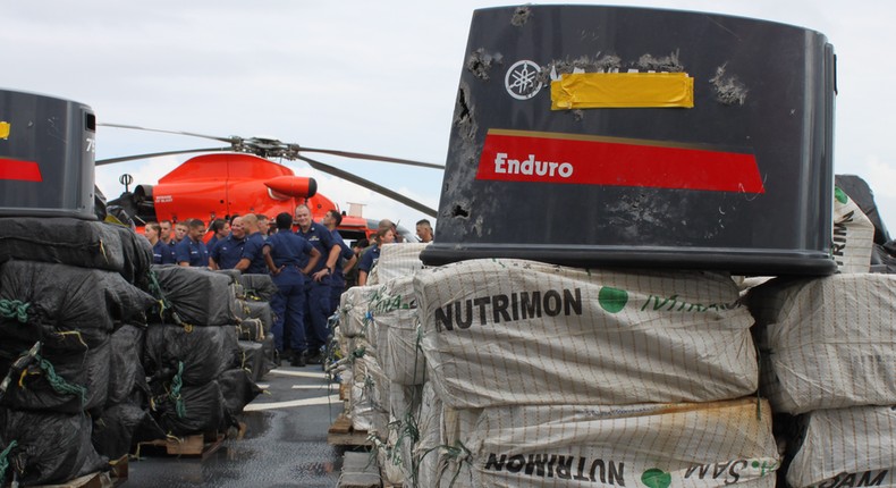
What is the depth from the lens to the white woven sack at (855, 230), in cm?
377.3
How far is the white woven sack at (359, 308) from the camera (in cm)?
715.6
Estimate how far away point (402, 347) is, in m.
3.617
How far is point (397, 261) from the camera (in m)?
6.137
